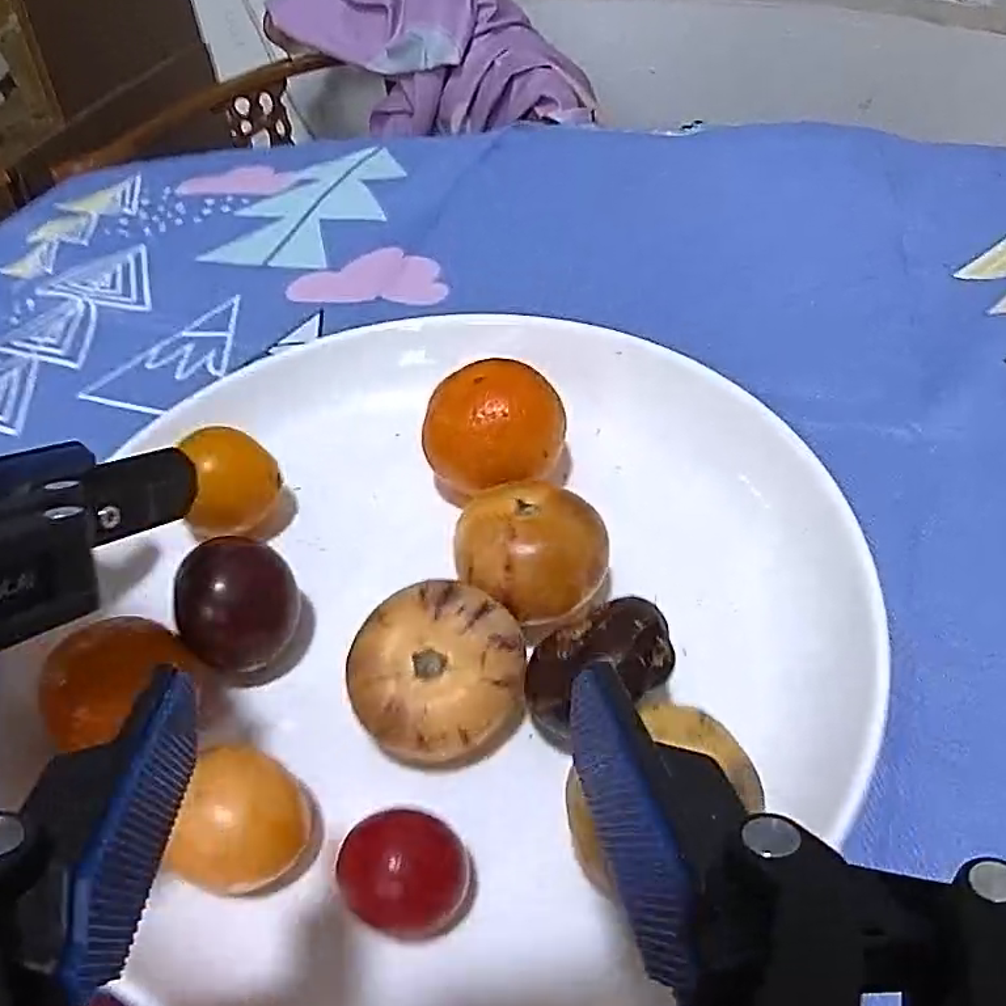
[request] Using pixel coordinates with the origin at the top-left corner, does the round tan fruit near 436,660 have a smaller x value than the dark fruit near 233,590?
[reply] no
[request] To slide the dark fruit near 233,590 away from the round tan fruit near 436,660, which way do I push it, left or right, from the camera's view?
[reply] left
